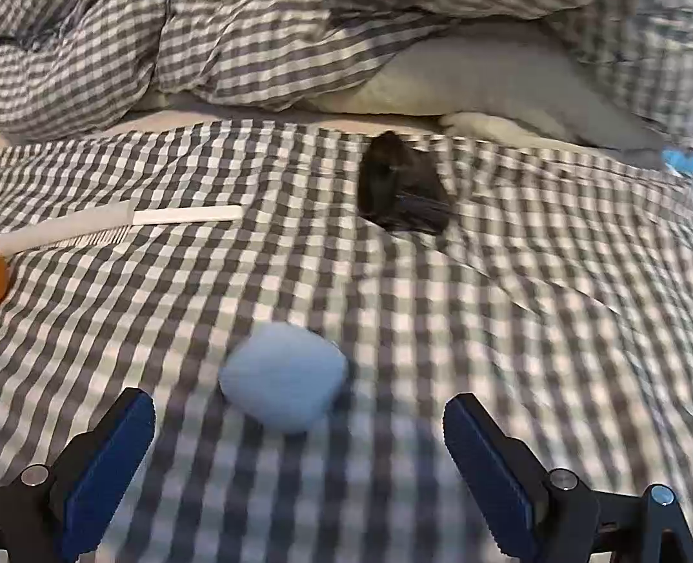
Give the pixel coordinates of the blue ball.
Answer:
(282, 376)

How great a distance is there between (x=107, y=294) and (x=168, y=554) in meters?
0.15

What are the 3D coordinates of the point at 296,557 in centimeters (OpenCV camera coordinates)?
(-1.5, 10.2, 12.0)

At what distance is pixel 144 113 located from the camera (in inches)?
15.87

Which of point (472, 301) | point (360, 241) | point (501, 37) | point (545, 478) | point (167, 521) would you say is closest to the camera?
point (545, 478)

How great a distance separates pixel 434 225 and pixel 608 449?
166 millimetres

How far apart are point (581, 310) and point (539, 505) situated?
0.579 feet

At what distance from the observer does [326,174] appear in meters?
0.28

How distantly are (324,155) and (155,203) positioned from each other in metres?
0.14

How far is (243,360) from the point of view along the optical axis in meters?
0.17

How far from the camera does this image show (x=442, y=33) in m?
0.30

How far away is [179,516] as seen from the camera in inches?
4.95

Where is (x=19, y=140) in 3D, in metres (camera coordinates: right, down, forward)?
(-0.395, -0.178, 0.343)

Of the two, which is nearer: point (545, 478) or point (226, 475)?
point (545, 478)

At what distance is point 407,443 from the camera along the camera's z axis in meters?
0.15

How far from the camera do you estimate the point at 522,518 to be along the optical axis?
0.07 meters

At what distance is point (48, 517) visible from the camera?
0.05m

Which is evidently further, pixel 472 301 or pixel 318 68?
pixel 318 68
